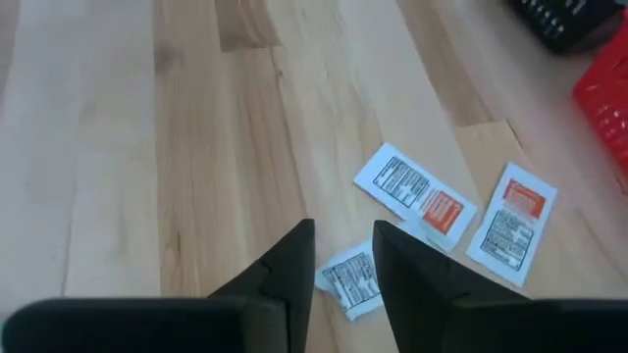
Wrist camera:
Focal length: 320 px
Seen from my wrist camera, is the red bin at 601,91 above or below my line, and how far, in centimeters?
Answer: Moving 3.8 centimetres up aligns it.
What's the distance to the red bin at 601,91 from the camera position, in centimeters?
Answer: Maybe 18.5 centimetres.
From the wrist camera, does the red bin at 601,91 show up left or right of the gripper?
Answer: Easy: right.
